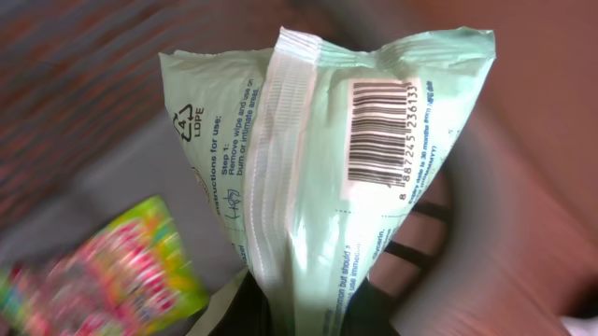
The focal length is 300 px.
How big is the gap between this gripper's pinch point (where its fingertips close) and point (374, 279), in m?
0.398

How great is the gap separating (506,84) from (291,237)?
0.528 m

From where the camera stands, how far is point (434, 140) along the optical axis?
68 millimetres

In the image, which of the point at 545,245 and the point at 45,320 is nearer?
the point at 45,320

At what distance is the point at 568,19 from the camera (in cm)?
36.9

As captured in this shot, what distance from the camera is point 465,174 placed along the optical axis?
19.92 inches

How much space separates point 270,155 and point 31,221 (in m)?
0.412

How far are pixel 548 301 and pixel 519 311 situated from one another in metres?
0.063

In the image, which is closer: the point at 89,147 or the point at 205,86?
the point at 205,86

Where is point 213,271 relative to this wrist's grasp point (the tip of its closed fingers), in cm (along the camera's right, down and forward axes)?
(-10.7, 9.4, 28.3)

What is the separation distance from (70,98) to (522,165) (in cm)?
70.3

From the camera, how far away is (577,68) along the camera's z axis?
38.4 cm

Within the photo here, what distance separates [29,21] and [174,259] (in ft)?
1.179

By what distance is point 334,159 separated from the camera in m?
0.067

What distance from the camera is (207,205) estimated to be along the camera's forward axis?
1.269 feet

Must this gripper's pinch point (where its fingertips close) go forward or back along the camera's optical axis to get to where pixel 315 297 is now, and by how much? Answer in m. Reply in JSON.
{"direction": "back", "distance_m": 0.029}

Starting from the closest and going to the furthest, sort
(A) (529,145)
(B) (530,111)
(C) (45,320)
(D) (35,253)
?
(C) (45,320) → (D) (35,253) → (B) (530,111) → (A) (529,145)

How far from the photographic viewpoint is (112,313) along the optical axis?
13.06 inches

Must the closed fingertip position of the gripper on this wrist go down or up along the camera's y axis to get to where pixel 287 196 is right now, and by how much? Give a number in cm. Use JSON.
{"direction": "up", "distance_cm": 2.8}

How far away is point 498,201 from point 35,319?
655mm

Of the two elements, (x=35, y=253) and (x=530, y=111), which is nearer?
(x=35, y=253)

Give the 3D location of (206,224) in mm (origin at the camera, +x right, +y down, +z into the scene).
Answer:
(-118, 70, 384)

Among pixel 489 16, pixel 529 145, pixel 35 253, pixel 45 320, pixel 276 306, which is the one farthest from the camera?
pixel 529 145

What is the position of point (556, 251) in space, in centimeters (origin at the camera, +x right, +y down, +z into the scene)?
(44.9, 14.5, 52.5)

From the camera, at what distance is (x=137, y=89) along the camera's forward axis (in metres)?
0.392

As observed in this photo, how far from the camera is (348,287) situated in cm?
6.7

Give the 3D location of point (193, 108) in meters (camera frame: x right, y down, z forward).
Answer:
(-0.026, -0.015, 0.075)
